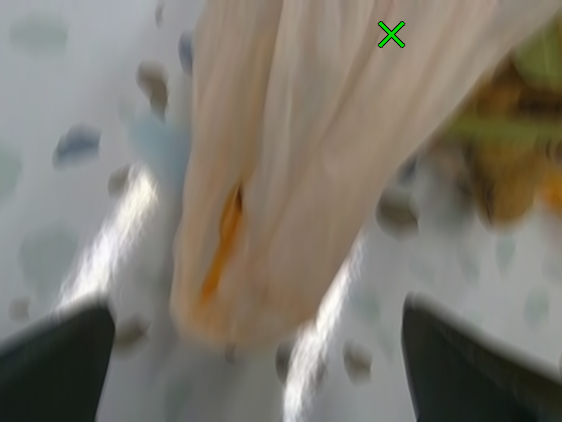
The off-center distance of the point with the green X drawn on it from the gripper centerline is 1.1 inches to the right.
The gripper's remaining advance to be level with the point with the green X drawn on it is 0.7 inches.
